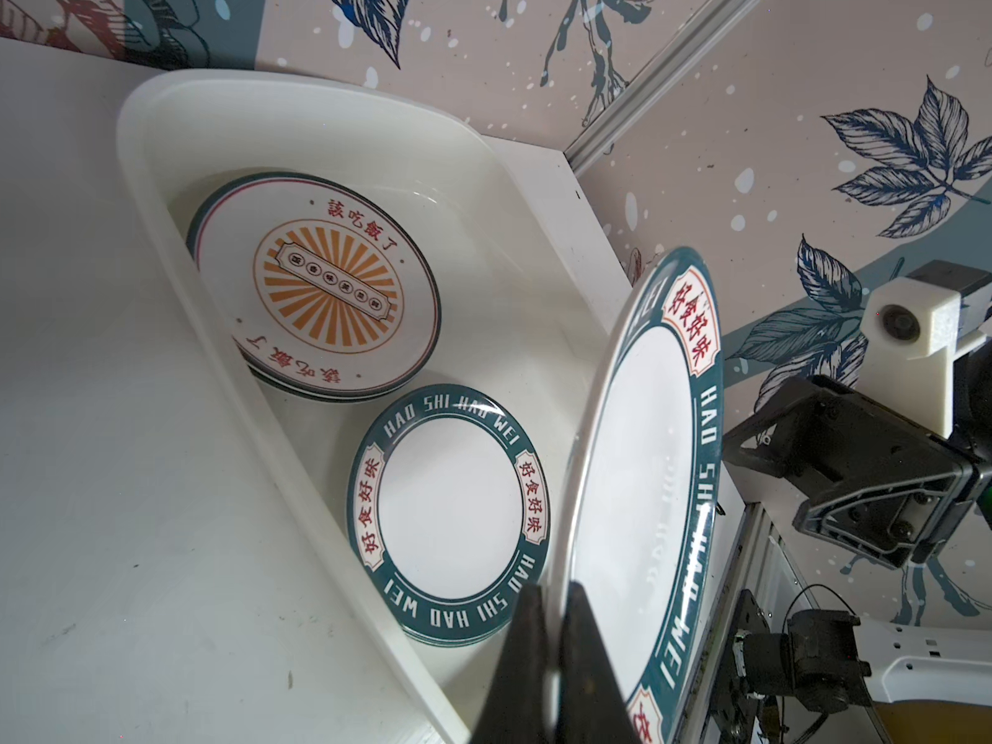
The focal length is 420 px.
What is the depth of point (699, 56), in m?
0.679
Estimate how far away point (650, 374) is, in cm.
15.5
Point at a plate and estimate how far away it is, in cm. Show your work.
Pixel: (314, 270)
Endpoints: (263, 173), (380, 395)
Size in the image = √((380 - 263)² + (395 - 173)²) = 251 px
True size ≈ 18.1 cm
Distance from the camera = focal length · true size / size in the image = 420 · 18.1 / 251 = 30.3 cm
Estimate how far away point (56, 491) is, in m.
0.207
